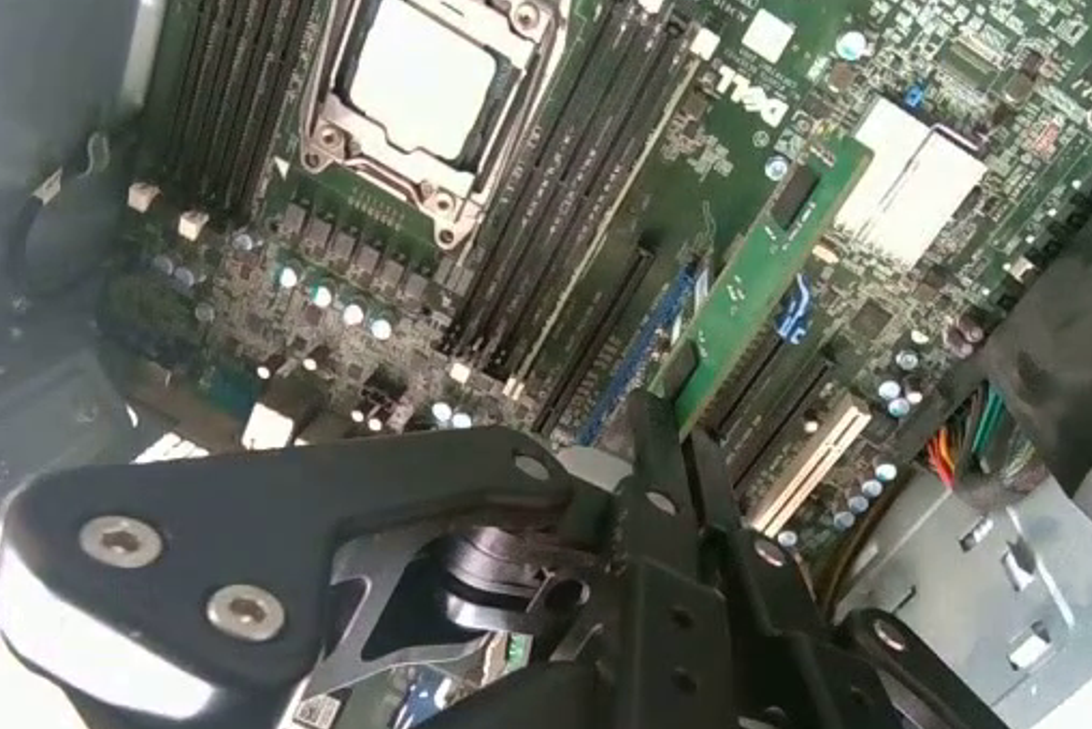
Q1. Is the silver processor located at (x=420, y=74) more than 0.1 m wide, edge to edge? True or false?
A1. false

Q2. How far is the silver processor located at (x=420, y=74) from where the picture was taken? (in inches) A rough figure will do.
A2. 11

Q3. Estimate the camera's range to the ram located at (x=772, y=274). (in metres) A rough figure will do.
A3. 0.16

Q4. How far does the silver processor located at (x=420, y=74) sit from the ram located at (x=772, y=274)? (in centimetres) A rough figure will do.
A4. 19

